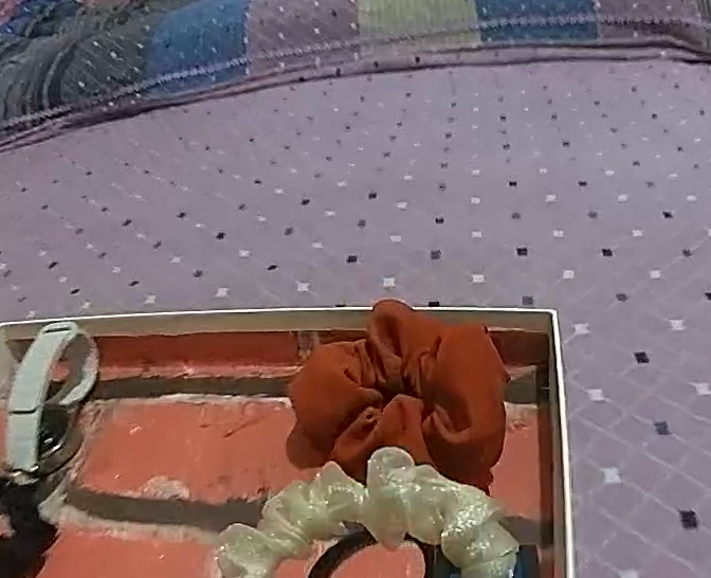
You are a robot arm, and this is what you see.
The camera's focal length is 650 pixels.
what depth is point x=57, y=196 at Around 0.689 m
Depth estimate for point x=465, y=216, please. Around 0.451 m
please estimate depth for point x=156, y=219 Around 0.545 m
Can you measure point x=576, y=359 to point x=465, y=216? Around 0.169 m
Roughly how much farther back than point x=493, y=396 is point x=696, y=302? Around 0.097 m
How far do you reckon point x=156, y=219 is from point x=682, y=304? Around 0.417 m
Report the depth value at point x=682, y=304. Around 0.331 m
